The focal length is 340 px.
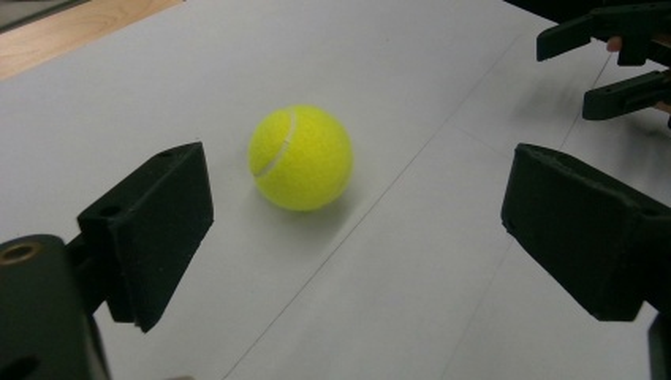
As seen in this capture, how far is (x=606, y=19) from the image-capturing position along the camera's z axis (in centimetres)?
26.6

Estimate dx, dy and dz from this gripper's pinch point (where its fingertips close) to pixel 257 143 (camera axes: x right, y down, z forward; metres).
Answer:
(-0.051, -0.023, 0.095)

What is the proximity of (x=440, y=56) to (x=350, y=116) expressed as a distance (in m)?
0.139

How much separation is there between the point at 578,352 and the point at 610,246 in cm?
19.1

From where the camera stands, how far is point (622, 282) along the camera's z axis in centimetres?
6.5

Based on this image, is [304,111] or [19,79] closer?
[304,111]

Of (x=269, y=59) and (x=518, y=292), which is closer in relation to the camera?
(x=518, y=292)

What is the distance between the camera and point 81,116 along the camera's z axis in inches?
10.45

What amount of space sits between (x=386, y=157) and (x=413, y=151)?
2.5 cm

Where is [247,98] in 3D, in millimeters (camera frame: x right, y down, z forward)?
(-75, -78, 293)

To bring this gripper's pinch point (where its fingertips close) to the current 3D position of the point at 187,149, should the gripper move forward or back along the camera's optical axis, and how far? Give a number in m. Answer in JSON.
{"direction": "back", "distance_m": 0.019}

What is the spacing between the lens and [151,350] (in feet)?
0.597

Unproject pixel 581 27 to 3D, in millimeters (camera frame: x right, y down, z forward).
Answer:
(199, -132, 276)

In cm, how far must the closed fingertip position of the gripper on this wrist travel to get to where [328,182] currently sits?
9.3

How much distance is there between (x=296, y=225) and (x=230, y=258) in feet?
0.156

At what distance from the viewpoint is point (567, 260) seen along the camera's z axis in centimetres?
7.5

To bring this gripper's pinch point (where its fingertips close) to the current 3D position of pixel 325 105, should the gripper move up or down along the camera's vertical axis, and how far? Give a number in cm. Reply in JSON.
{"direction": "up", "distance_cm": 6.9}

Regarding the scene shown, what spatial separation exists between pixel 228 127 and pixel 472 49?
0.896ft

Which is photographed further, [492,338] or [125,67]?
[125,67]

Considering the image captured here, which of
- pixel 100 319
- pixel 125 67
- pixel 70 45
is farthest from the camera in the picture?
pixel 70 45

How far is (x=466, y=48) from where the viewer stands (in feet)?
1.217

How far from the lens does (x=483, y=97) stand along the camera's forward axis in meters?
0.328

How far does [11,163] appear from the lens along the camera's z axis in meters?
0.237

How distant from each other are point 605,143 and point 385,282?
0.835 ft

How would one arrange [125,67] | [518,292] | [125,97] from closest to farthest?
1. [518,292]
2. [125,97]
3. [125,67]

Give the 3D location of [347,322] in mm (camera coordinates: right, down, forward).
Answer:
(7, 77, 201)

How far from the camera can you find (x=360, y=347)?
0.195 metres
